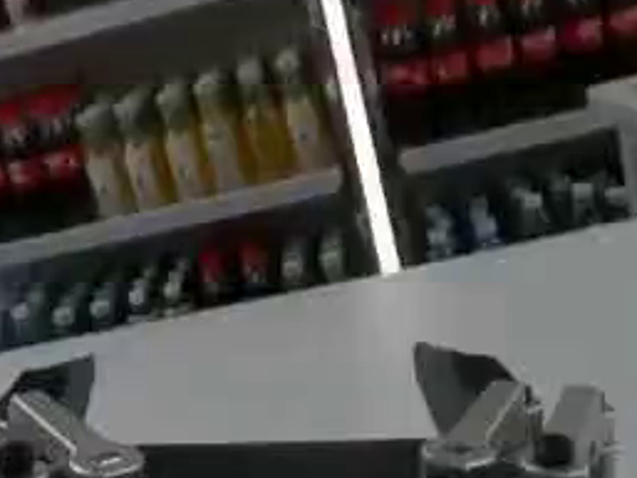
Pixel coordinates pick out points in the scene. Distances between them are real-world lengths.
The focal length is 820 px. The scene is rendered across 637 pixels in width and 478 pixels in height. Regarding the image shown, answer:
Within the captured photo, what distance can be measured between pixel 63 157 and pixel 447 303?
0.999 meters

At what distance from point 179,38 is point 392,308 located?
46.76 inches

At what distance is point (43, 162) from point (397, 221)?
0.620 metres

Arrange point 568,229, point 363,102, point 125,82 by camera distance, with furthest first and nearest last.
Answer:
point 125,82, point 568,229, point 363,102

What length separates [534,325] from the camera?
514 millimetres

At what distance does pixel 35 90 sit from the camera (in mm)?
1500

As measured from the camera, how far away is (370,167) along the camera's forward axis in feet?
4.108

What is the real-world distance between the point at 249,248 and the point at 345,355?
935 millimetres

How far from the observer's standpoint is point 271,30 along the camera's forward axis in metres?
1.640

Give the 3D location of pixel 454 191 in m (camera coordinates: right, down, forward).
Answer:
(0.247, -0.088, 1.543)

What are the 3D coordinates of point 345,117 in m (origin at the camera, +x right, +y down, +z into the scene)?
(0.038, -0.182, 1.230)

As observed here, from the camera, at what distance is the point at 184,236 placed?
1.611 m

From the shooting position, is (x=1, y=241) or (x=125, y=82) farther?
(x=125, y=82)

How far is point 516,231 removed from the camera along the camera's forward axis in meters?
1.396

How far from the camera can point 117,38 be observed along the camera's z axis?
1614 mm

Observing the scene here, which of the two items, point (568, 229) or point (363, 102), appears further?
point (568, 229)

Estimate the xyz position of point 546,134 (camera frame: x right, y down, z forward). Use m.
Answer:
(0.360, -0.167, 1.346)

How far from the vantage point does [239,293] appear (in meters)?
1.428

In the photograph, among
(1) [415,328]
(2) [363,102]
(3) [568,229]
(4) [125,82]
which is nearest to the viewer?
(1) [415,328]

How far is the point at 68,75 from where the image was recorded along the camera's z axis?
163.6 centimetres

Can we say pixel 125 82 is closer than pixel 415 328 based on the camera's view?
No

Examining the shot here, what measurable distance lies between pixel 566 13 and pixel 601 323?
3.120 ft

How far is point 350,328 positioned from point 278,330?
0.179ft
